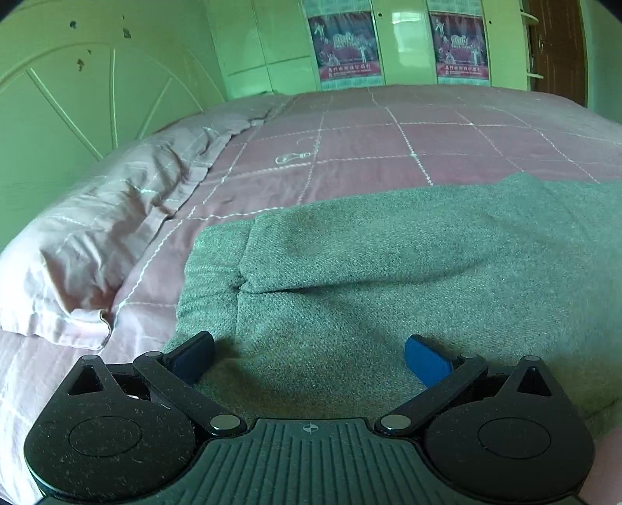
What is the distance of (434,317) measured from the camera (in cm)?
14.9

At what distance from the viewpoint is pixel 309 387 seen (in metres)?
0.121

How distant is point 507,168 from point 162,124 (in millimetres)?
1132

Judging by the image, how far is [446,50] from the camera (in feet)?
4.305

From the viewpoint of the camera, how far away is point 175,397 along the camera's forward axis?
0.228 feet

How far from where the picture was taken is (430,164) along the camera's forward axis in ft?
1.126

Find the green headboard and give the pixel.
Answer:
(78, 97)

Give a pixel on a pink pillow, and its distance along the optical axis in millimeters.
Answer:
[97, 253], 259 millimeters

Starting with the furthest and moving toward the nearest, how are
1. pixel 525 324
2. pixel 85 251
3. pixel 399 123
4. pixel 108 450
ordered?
pixel 399 123, pixel 85 251, pixel 525 324, pixel 108 450

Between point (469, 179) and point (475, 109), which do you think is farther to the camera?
point (475, 109)

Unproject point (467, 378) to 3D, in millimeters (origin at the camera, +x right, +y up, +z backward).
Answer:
(50, -34, -78)

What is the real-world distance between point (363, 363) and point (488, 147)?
427 millimetres

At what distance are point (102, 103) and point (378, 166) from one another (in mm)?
854

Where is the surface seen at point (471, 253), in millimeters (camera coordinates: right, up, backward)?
(106, 11, -172)

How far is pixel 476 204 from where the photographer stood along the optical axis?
220 mm

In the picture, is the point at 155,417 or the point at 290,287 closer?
the point at 155,417

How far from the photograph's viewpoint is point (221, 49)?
1.424m

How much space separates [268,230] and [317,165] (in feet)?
0.824

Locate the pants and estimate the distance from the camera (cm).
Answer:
(389, 272), 16.5 cm

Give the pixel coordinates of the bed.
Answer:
(389, 136)

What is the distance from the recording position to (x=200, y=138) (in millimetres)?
574
